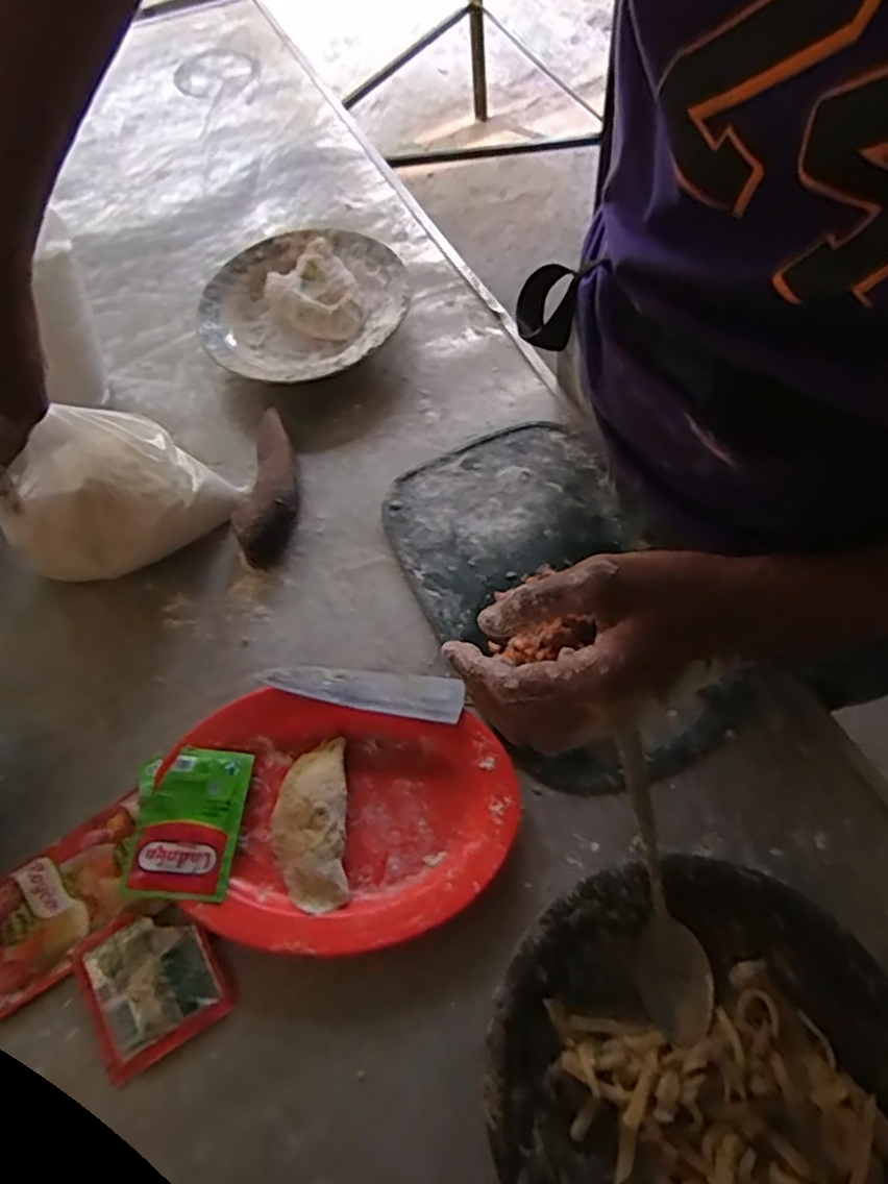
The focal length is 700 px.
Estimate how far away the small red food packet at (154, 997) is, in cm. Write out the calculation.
Opposite edges: (92, 1022), (217, 942)
Real size ≈ 8.8 cm
Size in the image = √((217 − 92)² + (1022 − 942)²) = 148 px
Distance from the camera = focal length × real size ÷ size in the image = 700 × 8.8 ÷ 148 = 41.6 cm
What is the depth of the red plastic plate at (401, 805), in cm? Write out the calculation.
Opposite edges: (163, 768), (514, 768)
Real size ≈ 22.0 cm
Size in the image = 514 − 163 = 351 px
Distance from the camera = focal length × real size ÷ size in the image = 700 × 22.0 ÷ 351 = 43.9 cm
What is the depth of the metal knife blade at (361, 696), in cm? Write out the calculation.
Opposite edges: (258, 679), (465, 702)
Real size ≈ 14.2 cm
Size in the image = √((465 − 258)² + (702 − 679)²) = 208 px
Distance from the camera = focal length × real size ÷ size in the image = 700 × 14.2 ÷ 208 = 47.8 cm
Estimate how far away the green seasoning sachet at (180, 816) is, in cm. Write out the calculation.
Opposite edges: (201, 748), (174, 900)
Real size ≈ 9.8 cm
Size in the image = √((201 − 174)² + (900 − 748)²) = 154 px
Distance from the camera = focal length × real size ÷ size in the image = 700 × 9.8 ÷ 154 = 44.5 cm
